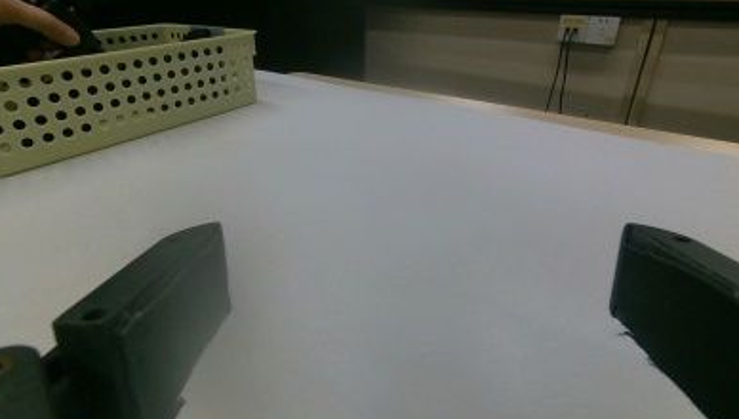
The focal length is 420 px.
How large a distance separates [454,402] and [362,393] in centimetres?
3.6

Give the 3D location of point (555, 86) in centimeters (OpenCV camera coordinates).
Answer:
(64.5, -42.7, 141.3)

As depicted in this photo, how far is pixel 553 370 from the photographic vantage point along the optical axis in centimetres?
16.8

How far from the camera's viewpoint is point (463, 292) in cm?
21.0

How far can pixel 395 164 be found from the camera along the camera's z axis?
34.8cm

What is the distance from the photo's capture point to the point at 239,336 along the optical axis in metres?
0.191

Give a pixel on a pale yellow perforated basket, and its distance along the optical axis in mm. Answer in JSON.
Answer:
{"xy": [113, 82], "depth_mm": 386}

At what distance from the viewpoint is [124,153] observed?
388 mm

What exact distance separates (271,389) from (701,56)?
4.986 feet

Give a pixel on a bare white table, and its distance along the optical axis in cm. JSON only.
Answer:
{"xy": [437, 200], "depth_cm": 29.2}

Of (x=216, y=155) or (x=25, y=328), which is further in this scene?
(x=216, y=155)

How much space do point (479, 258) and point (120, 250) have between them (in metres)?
0.214

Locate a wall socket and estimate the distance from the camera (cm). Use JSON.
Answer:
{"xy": [591, 29], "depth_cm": 129.4}

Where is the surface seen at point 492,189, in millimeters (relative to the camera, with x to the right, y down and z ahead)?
(91, -15, 304)

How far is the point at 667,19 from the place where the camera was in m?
1.186

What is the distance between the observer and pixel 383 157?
0.361 metres

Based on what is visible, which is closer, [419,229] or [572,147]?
[419,229]

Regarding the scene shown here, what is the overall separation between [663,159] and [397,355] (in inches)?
12.05

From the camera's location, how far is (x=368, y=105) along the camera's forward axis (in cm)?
49.6

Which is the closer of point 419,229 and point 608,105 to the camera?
point 419,229
